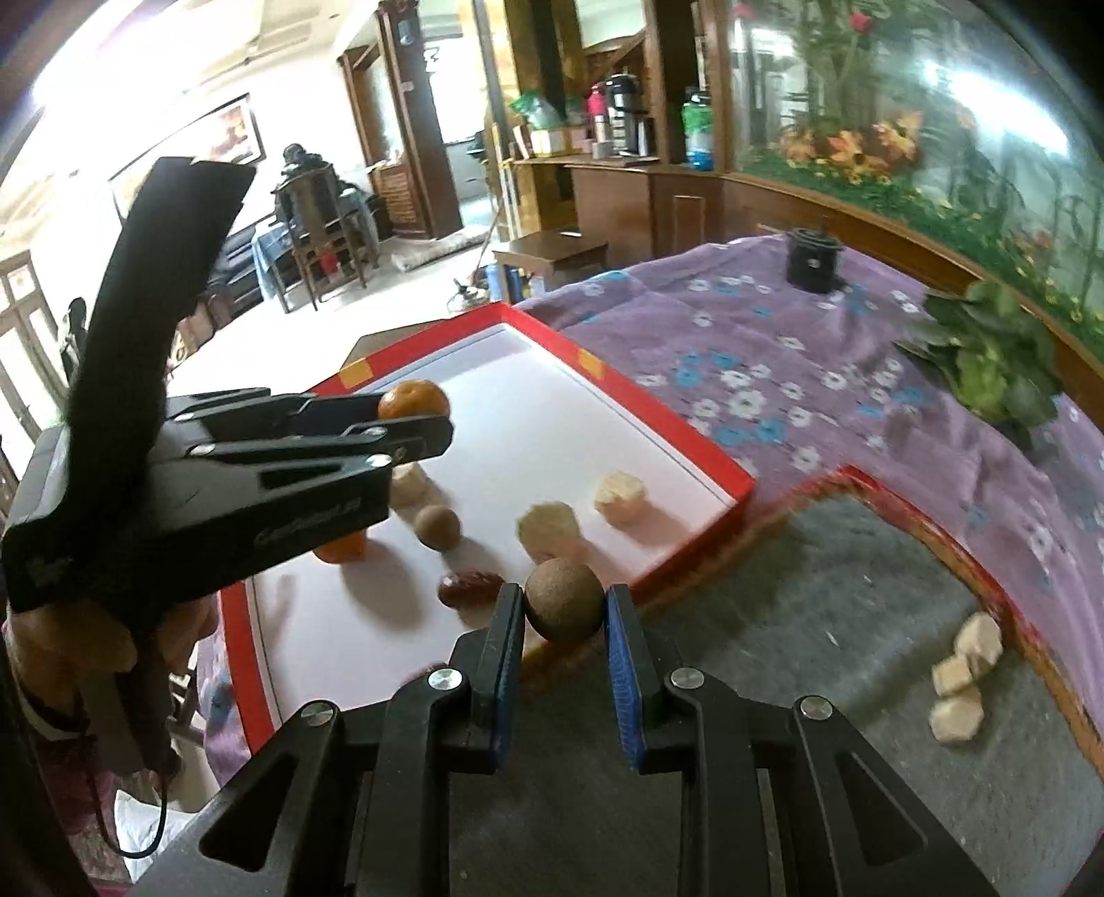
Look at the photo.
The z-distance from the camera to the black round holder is 34 centimeters.
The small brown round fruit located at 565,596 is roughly 2 centimeters across.
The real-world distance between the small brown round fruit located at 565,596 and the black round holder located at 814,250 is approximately 45 centimeters.
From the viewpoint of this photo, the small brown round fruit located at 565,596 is 11 centimeters away.
